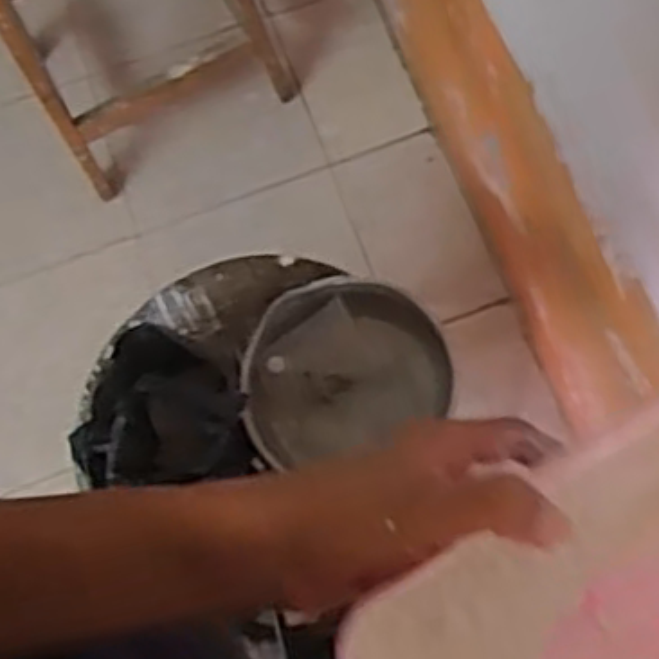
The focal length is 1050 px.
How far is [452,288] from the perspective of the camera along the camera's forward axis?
58.69 inches

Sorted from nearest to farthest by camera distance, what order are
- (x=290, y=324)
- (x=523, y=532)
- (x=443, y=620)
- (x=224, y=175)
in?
(x=523, y=532) → (x=443, y=620) → (x=290, y=324) → (x=224, y=175)

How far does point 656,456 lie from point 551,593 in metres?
0.071

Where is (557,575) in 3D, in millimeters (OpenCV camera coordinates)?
(95, 101, 438)

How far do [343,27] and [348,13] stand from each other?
2.8cm

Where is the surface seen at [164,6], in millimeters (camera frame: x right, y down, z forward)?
(-268, -529, 1700)

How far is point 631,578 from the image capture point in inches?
17.30

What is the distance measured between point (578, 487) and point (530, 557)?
35 millimetres

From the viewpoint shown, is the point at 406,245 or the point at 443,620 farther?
the point at 406,245

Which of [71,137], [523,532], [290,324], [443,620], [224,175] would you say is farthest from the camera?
[224,175]

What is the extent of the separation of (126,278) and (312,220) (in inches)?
11.19

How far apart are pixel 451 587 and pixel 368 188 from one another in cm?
117.5

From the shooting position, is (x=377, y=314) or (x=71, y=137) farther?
(x=71, y=137)

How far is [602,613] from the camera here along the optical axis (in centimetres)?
43.9

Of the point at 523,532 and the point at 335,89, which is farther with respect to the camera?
the point at 335,89

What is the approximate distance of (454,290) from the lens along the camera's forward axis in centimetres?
149.0

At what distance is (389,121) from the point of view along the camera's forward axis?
159.4 cm

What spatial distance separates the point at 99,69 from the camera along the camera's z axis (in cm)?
175.6

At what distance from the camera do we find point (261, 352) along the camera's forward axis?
941 millimetres

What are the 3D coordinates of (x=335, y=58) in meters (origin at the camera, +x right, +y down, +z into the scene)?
(0.010, -0.440, 1.669)

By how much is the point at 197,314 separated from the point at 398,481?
0.663 metres

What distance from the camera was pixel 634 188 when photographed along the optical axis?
784 millimetres

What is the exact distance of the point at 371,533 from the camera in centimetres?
38.6
